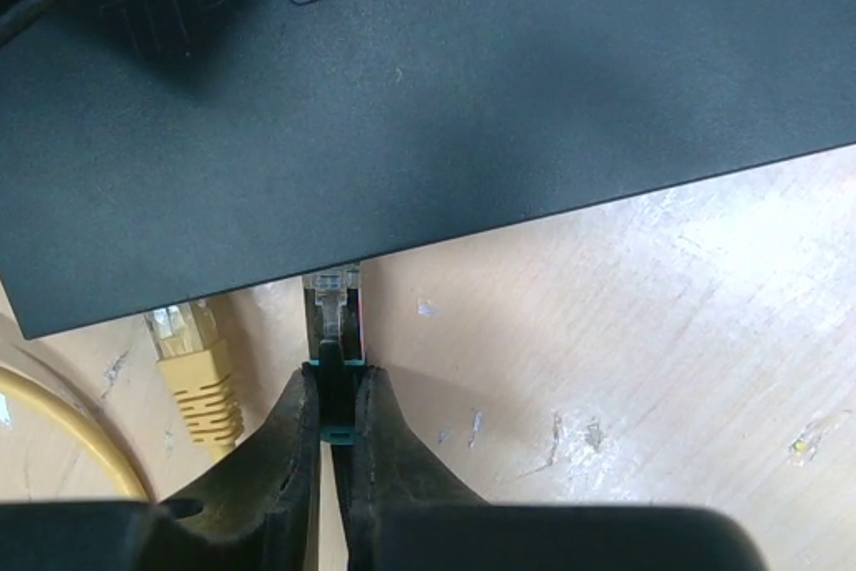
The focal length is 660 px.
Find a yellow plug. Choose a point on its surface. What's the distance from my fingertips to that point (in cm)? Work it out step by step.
Where the fingertips would meet: pixel (345, 383), depth ≈ 14.9 cm
Yellow plug: pixel (193, 352), depth ≈ 13.6 cm
Ahead = object depth − fingertip depth = 13.6 − 14.9 = -1.3 cm
Right of the fingertips ≈ -3.1 cm
Down from the fingertips ≈ -0.8 cm
Distance = √(ahead² + right² + down²) = √((-1.3)² + (-3.1)² + (-0.8)²) = 3.5 cm
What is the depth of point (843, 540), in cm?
14.8
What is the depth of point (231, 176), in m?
0.12
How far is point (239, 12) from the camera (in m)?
0.11
